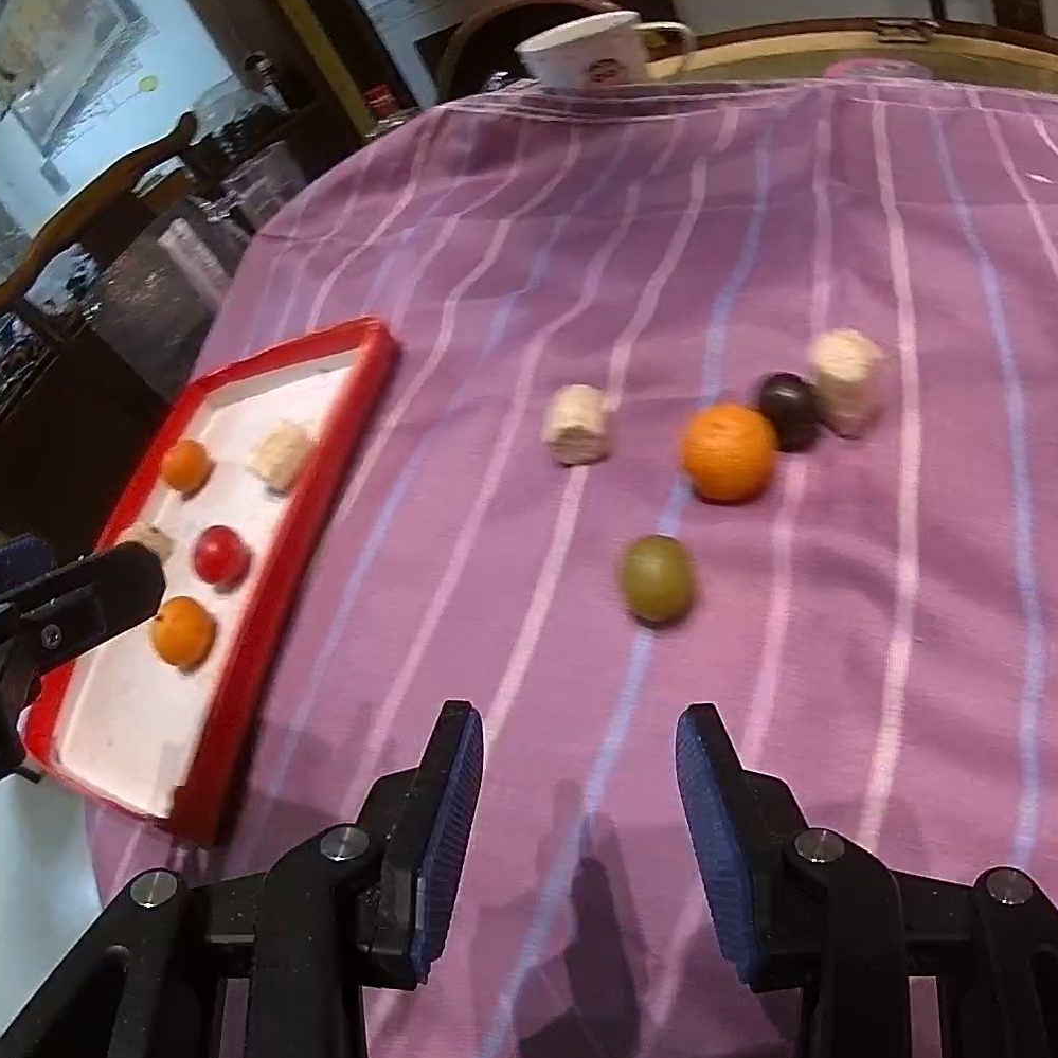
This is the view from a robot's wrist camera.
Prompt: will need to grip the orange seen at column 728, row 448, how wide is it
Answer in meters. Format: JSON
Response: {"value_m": 0.03}

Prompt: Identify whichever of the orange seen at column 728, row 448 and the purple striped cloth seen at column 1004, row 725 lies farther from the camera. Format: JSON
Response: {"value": "orange"}

